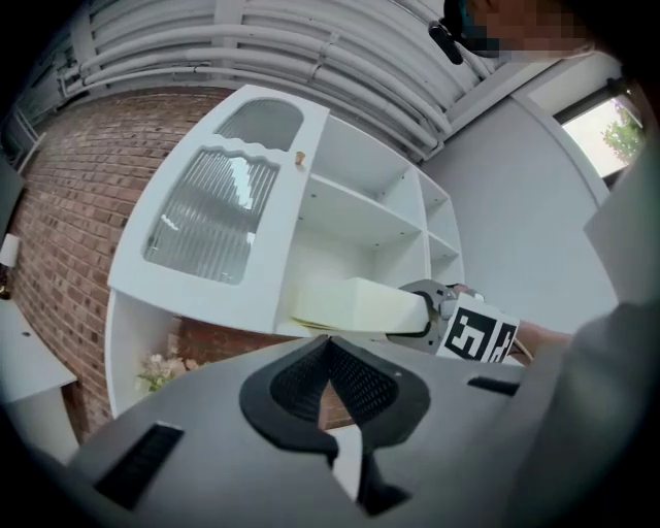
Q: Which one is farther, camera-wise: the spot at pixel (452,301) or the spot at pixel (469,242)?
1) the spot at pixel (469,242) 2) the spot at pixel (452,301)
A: 1
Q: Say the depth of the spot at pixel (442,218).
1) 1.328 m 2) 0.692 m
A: 2
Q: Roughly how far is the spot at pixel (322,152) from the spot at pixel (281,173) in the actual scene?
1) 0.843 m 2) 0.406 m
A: 2
